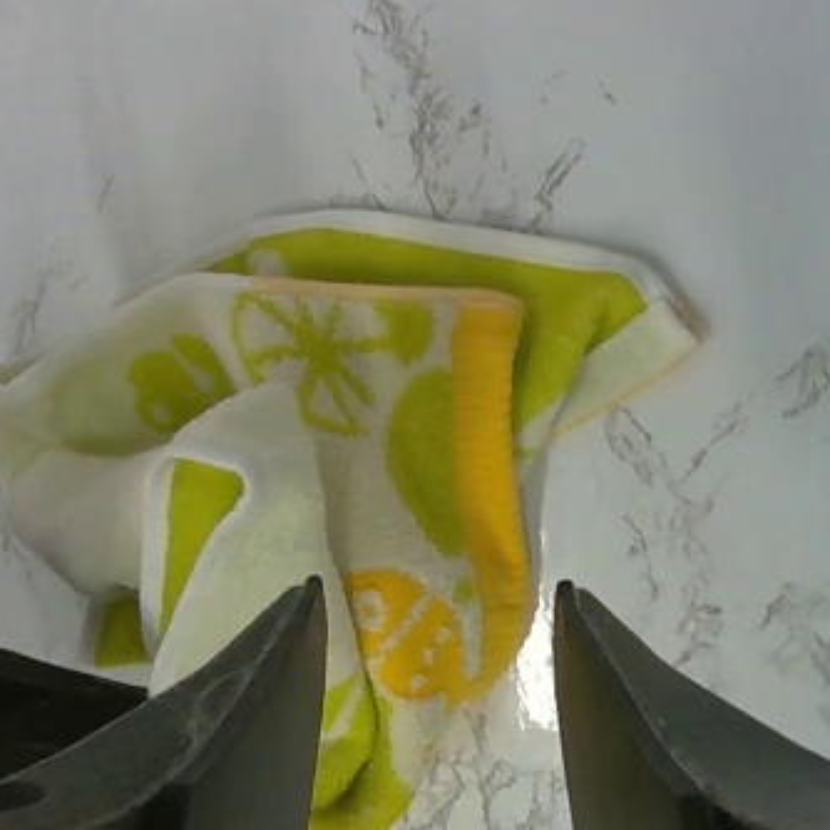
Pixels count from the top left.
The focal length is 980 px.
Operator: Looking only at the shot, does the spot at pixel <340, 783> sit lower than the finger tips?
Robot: Yes.
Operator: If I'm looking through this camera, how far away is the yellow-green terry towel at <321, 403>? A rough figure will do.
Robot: 28 centimetres.
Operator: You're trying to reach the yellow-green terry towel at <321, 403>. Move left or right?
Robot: Left.
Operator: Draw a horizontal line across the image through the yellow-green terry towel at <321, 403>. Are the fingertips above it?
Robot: No.
